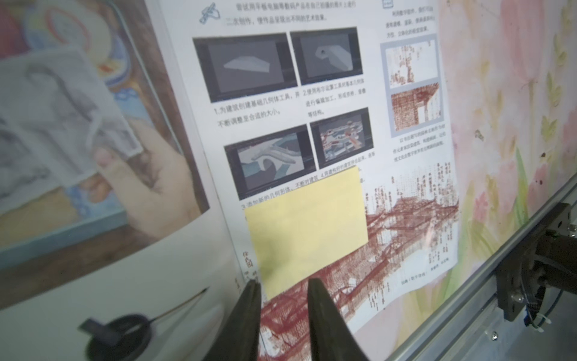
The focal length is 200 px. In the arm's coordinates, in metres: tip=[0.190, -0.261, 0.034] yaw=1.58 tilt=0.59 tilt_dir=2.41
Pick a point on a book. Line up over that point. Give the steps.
Book: at (312, 102)
Where the gripper would land: (272, 272)
Error right in the image ~ 0.022 m
Error up in the image ~ 0.088 m
Image right, in the arm's axes = (cos(yaw), sin(yaw)) = (cos(1.58), sin(1.58)) = (-0.009, 1.000)
Image up, in the arm's axes = (-sin(yaw), cos(yaw)) = (-1.000, -0.009)
Move = error right * image right + error up * image up = 0.022 * (-0.009, 1.000) + 0.088 * (-1.000, -0.009) = (-0.088, 0.021) m
Goal = tip + move = (0.190, -0.261) + (-0.088, 0.021) = (0.102, -0.240) m
Distance to move = sqrt((-0.088)**2 + 0.021**2) = 0.090 m
Already lined up (within 0.02 m)? 0.090 >= 0.02, so no
